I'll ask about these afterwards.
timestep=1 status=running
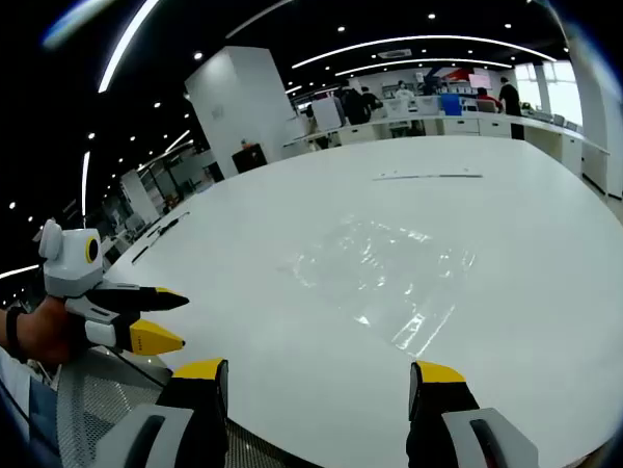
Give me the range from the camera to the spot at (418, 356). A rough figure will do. 6 in.
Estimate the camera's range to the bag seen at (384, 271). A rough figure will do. 11 in.
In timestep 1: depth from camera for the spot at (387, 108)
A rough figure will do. 77 in.
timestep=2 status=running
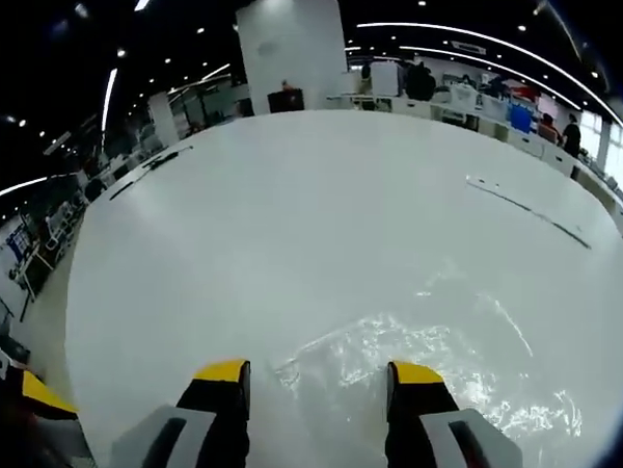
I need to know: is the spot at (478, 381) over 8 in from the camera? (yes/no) No.
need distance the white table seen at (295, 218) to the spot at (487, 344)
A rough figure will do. 9 in.
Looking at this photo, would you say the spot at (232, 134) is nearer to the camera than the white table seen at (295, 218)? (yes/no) No.
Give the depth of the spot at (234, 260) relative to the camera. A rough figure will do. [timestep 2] 9 in.
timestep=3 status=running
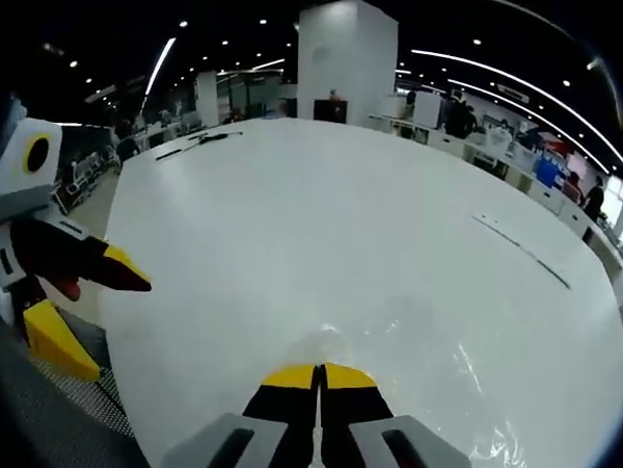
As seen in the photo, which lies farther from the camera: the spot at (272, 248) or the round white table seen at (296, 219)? The round white table seen at (296, 219).
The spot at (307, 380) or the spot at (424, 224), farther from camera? The spot at (424, 224).
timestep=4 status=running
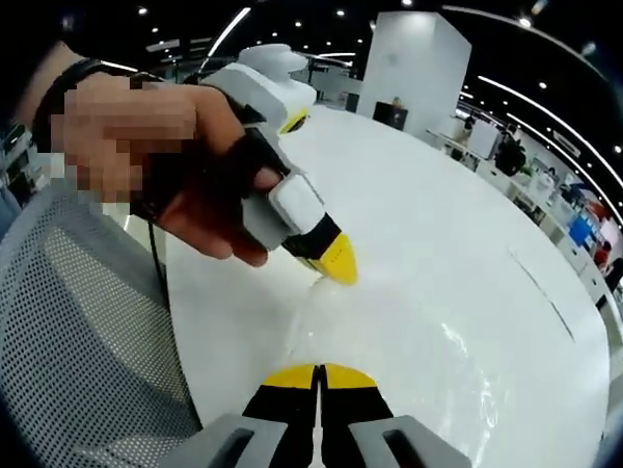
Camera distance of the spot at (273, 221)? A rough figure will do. 5 in.
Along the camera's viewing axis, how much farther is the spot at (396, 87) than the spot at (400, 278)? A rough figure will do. 68 in.
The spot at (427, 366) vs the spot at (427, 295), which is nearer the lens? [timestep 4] The spot at (427, 366).
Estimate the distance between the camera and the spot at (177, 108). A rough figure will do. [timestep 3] 152 in.
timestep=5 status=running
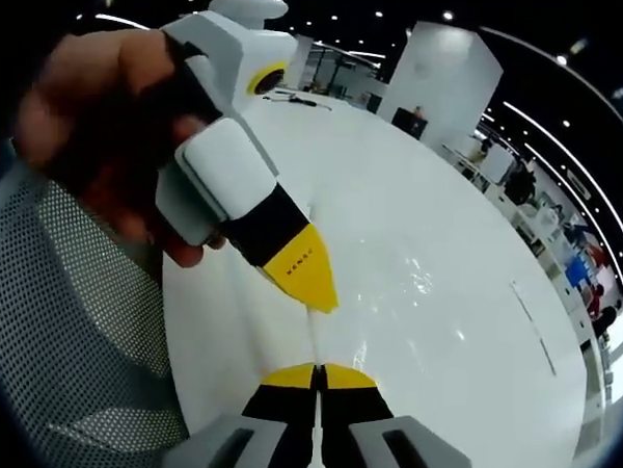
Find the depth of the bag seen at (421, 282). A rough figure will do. 10 in.
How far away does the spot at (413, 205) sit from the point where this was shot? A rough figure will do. 16 in.
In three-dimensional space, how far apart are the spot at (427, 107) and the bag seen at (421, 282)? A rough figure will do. 99 in.
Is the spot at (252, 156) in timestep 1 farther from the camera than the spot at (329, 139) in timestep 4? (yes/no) Yes.
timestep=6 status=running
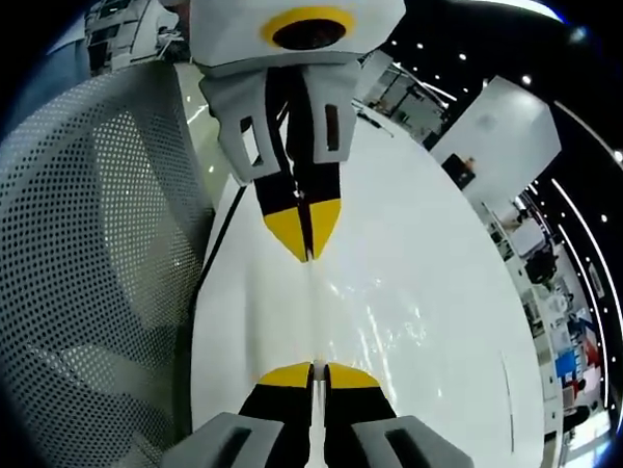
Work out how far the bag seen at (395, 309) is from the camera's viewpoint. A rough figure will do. 10 in.
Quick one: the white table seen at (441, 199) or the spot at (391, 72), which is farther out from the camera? The spot at (391, 72).
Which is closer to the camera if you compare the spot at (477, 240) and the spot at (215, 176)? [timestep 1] The spot at (477, 240).
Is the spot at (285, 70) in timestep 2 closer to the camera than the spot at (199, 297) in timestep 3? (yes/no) No.
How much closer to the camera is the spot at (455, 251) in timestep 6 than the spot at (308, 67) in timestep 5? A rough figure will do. 149 in.
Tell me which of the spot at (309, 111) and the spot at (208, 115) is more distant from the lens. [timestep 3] The spot at (208, 115).
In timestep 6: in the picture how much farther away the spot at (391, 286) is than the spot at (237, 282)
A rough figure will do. 3 in.
